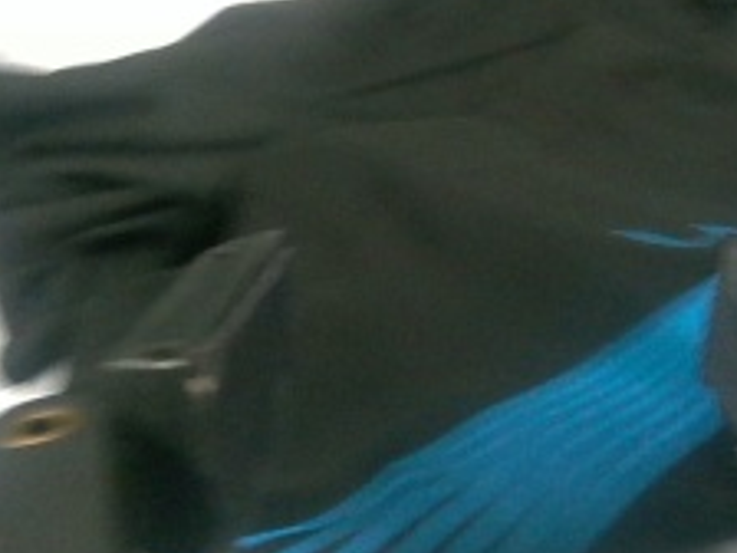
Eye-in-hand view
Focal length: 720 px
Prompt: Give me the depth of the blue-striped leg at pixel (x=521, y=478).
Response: 15.7 cm

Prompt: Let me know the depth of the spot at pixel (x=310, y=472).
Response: 17.1 cm

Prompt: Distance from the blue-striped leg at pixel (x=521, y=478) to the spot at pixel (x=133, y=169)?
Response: 17.8 cm

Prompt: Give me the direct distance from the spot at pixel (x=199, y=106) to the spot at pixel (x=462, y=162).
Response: 11.3 cm

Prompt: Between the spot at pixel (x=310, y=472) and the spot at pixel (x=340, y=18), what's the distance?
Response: 23.0 cm

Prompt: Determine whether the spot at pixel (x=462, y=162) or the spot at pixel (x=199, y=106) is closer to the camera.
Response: the spot at pixel (x=462, y=162)

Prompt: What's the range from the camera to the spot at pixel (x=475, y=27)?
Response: 30.7 cm

